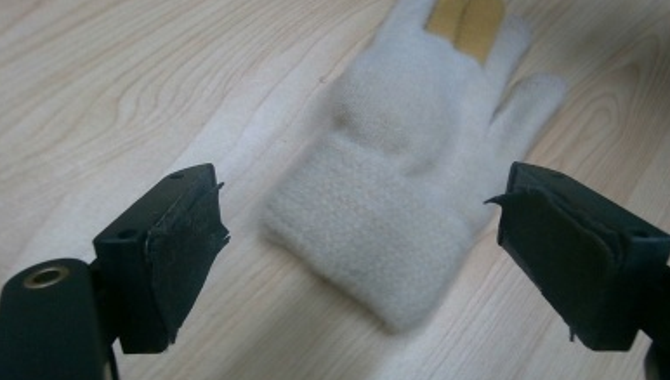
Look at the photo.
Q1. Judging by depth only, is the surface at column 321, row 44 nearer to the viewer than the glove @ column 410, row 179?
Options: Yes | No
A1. No

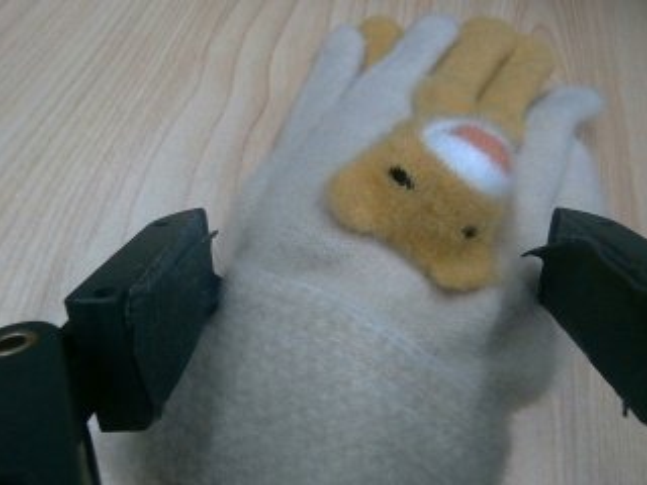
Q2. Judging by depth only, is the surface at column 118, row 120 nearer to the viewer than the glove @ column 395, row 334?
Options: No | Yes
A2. No

